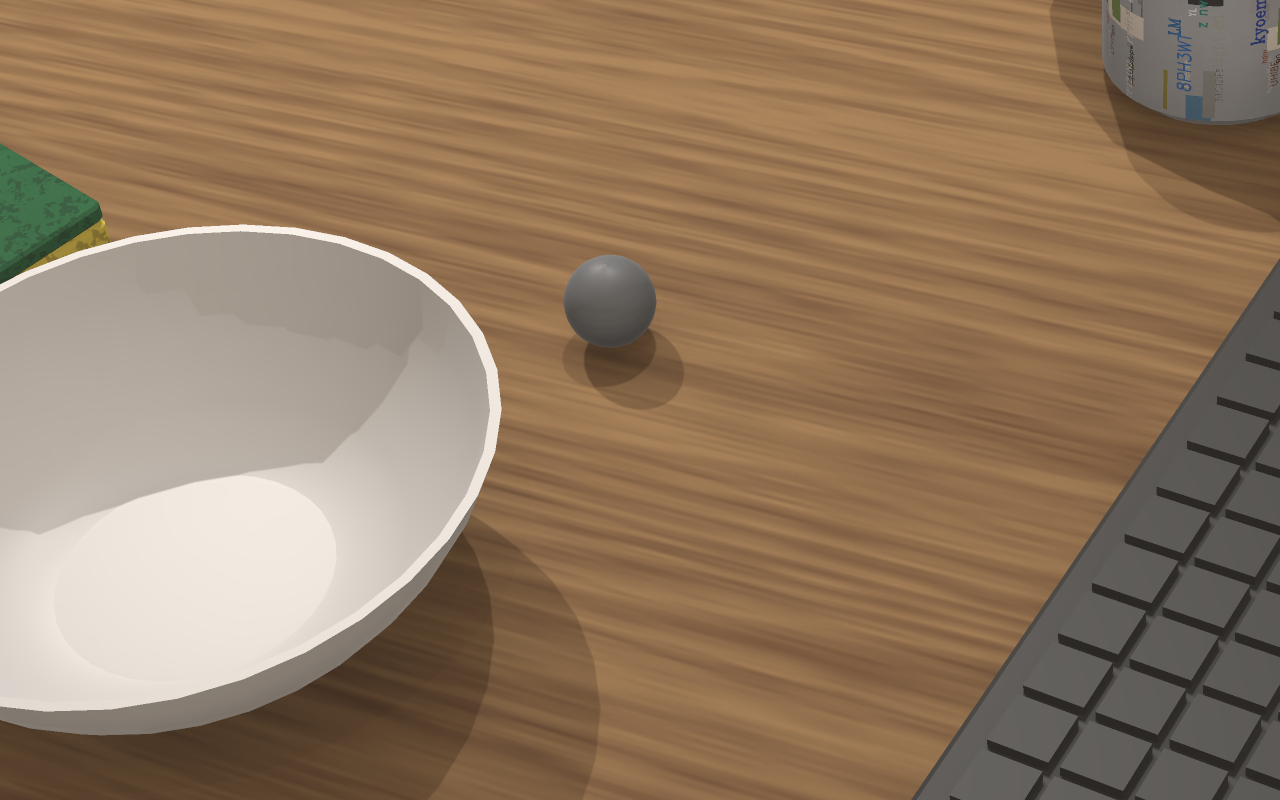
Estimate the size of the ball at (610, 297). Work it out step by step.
Actual size ~ 2.6 cm
Edges: (610, 255), (610, 347)
Size in the image = 347 - 255 = 92 px
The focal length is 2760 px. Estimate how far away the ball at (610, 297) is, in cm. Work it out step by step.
Depth = focal length * actual size / size in the image = 2760 * 2.6 / 92 = 78.0 cm
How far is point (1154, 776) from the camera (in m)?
0.638
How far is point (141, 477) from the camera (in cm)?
77.6
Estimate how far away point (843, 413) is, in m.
0.768
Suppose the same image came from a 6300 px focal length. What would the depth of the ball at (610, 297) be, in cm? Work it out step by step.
Depth = focal length * actual size / size in the image = 6300 * 2.6 / 92 = 178.0 cm
